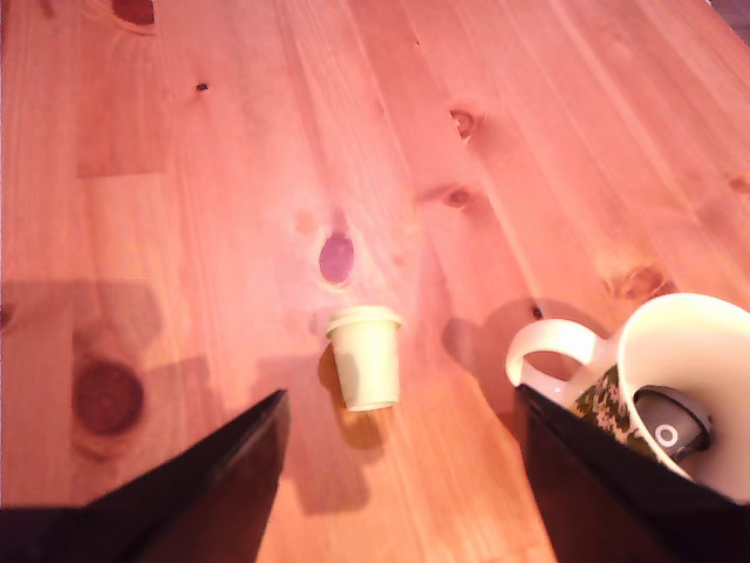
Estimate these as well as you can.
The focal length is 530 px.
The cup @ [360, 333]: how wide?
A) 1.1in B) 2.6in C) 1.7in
A) 1.1in
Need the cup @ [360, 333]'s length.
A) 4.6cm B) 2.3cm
A) 4.6cm
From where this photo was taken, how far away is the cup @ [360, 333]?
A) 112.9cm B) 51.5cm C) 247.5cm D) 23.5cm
D) 23.5cm
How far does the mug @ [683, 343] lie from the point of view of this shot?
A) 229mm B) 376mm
A) 229mm
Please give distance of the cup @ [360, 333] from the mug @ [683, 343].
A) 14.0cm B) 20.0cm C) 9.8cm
A) 14.0cm
